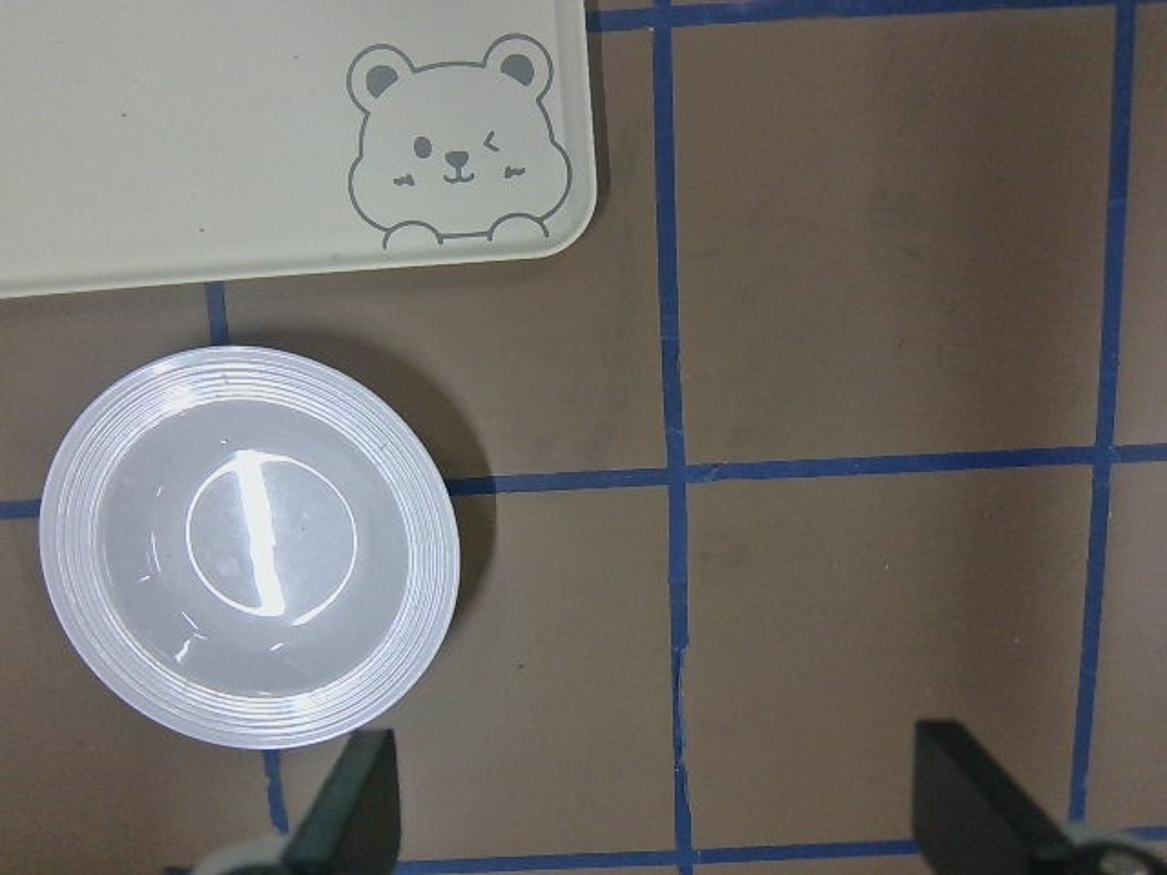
**Is the round white plate at column 248, row 533 too wide for the robot's fingers, which open to 0.5 m?**
Nope.

**If someone slid the pale bear tray at column 212, row 137 over to the round white plate at column 248, row 533, would it travel up or down in the frame?**
Down.

